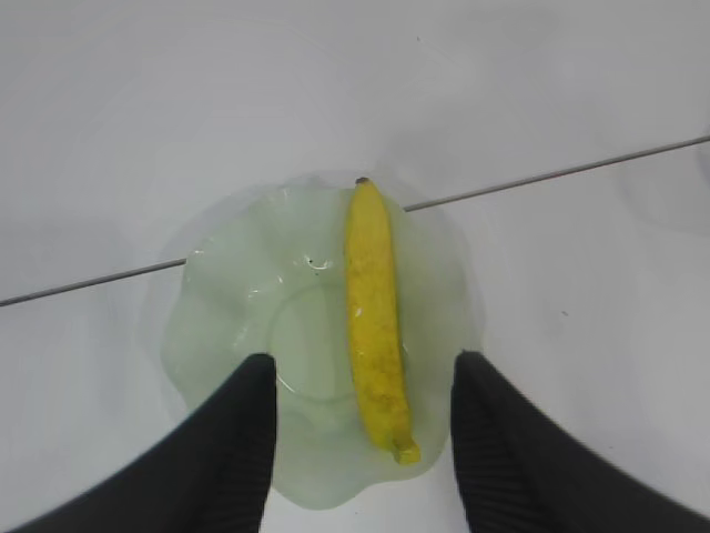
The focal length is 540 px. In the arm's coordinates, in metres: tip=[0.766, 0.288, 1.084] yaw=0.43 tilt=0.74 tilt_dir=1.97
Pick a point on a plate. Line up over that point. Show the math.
Plate: pixel (223, 334)
Spot straight below the gripper: (349, 440)
Error right in the image ≈ -0.095 m
Error up in the image ≈ 0.072 m
Image right, in the arm's axes = (cos(yaw), sin(yaw)) = (cos(0.43), sin(0.43)) = (0.909, 0.417)
Image up, in the arm's axes = (-sin(yaw), cos(yaw)) = (-0.417, 0.909)
Move = error right × image right + error up × image up = -0.095 × (0.909, 0.417) + 0.072 × (-0.417, 0.909) = (-0.116, 0.026) m
New position = tip + move = (0.766, 0.288) + (-0.116, 0.026) = (0.650, 0.314) m
Length of the move = √((-0.116)² + 0.026²) = 0.119 m
Lined up already (within 0.02 m)? 0.119 ≥ 0.02, so no
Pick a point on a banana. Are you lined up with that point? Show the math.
Banana: pixel (376, 322)
Spot straight below the gripper: (349, 440)
Error right in the image ≈ 0.018 m
Error up in the image ≈ 0.078 m
Image right, in the arm's axes = (cos(yaw), sin(yaw)) = (cos(0.43), sin(0.43)) = (0.909, 0.417)
Image up, in the arm's axes = (-sin(yaw), cos(yaw)) = (-0.417, 0.909)
Move = error right × image right + error up × image up = 0.018 × (0.909, 0.417) + 0.078 × (-0.417, 0.909) = (-0.016, 0.078) m
New position = tip + move = (0.766, 0.288) + (-0.016, 0.078) = (0.750, 0.366) m
Length of the move = √((-0.016)² + 0.078²) = 0.080 m
Lined up (within 0.02 m)? 0.080 ≥ 0.02, so no
